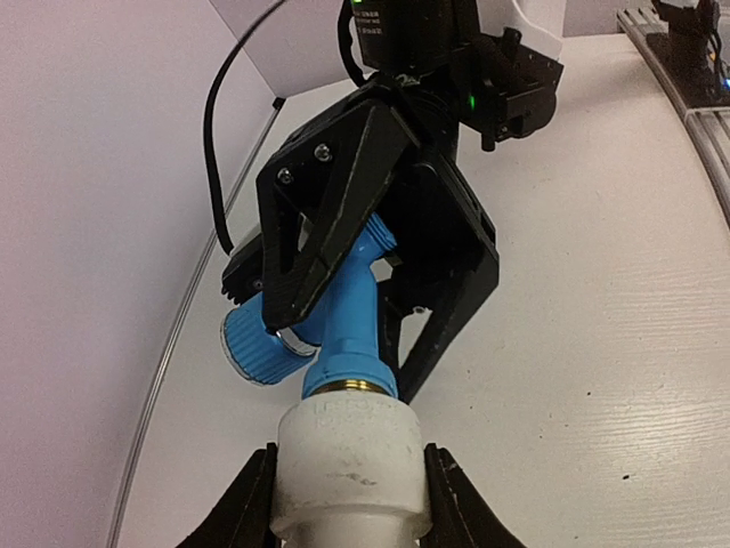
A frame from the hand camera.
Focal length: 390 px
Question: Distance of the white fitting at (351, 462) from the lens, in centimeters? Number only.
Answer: 7.4

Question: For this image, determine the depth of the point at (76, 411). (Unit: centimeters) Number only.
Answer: 41.2

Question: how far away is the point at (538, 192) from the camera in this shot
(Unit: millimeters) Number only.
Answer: 401

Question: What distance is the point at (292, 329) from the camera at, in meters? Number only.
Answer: 0.146

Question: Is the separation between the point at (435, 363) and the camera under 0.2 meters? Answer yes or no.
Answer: Yes

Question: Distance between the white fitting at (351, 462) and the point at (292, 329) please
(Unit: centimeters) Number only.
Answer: 7.7

